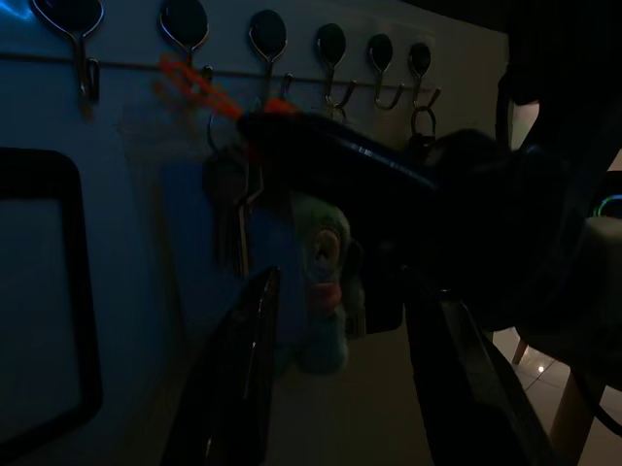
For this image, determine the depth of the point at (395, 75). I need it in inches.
Roughly 10.2 in from the viewpoint.
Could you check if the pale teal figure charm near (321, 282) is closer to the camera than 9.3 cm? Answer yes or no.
No.
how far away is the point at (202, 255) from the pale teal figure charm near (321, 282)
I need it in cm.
I get 5.5 cm.
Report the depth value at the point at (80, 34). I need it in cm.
I'd estimate 14.0 cm.
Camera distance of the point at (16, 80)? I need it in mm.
Looks like 131 mm.
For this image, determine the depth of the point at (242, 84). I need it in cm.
18.6 cm, roughly.
